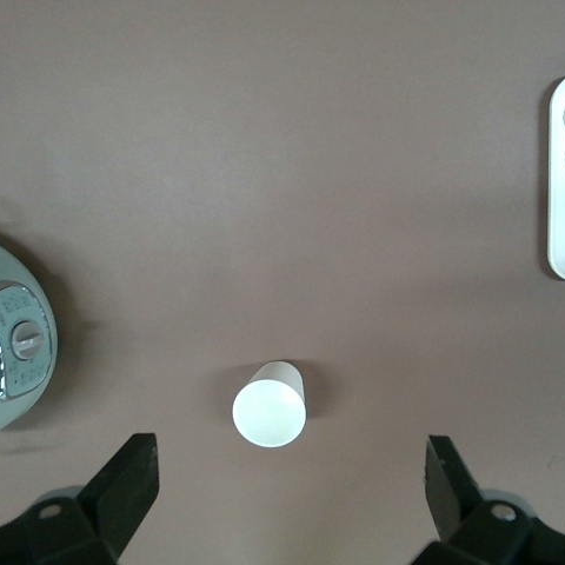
Q: Is the cup at (268, 405) beyond where the jaws end up after a 73 cm advance along their pointing direction? Reply YES or NO.
A: NO
Q: How far left or right should I steer the arm to line up with the cup at (268, 405)? Roughly is fine.
A: Left by 4 cm
